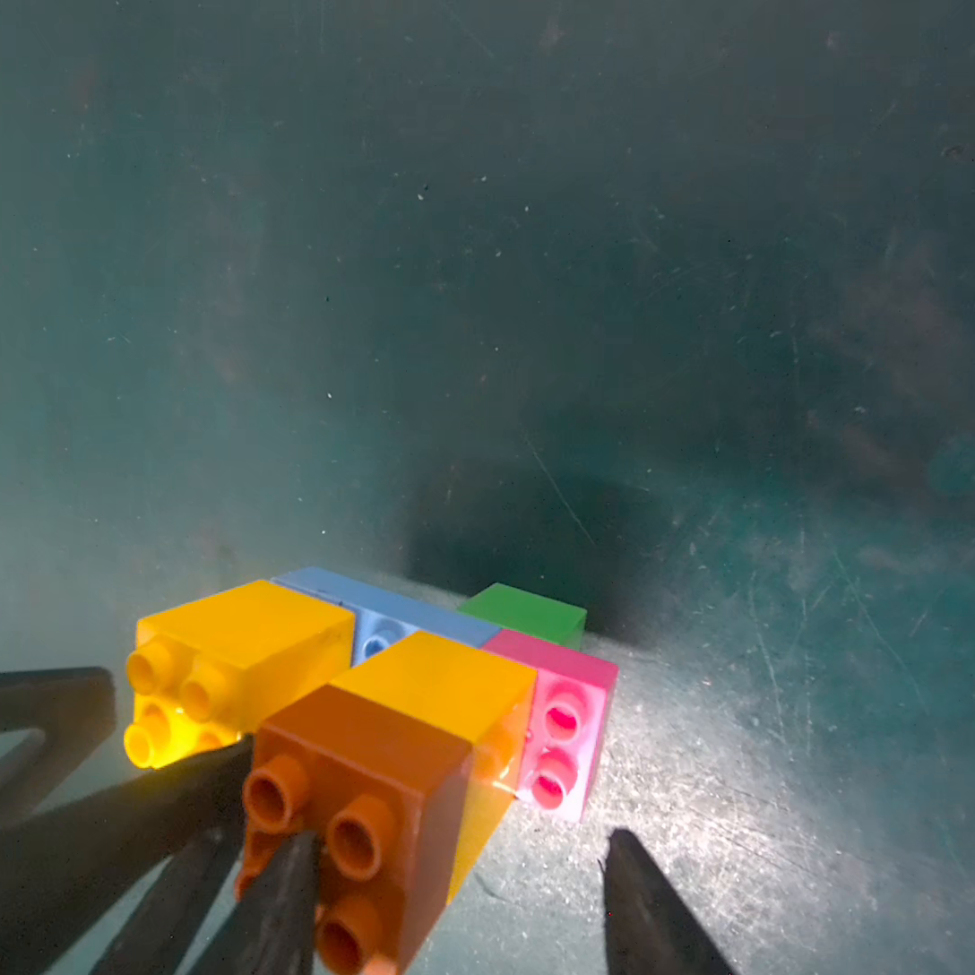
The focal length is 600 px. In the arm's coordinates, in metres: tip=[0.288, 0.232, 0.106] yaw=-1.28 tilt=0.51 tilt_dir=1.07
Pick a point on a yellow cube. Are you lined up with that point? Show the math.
Yellow cube: at (231, 655)
Going straight down, the gripper lands at: (445, 873)
Error right in the picture ≈ -0.045 m
Error up in the picture ≈ 0.026 m
Picture right, in the arm's axes = (cos(yaw), sin(yaw)) = (cos(-1.28), sin(-1.28)) = (0.287, -0.958)
Picture up, in the arm's axes = (-sin(yaw), cos(yaw)) = (0.958, 0.287)
Move = error right × picture right + error up × picture up = -0.045 × (0.287, -0.958) + 0.026 × (0.958, 0.287) = (0.012, 0.051) m
New position = tip + move = (0.288, 0.232) + (0.012, 0.051) = (0.300, 0.283) m
Length of the move = √(0.012² + 0.051²) = 0.052 m
Lined up (within 0.02 m)? 0.052 ≥ 0.02, so no
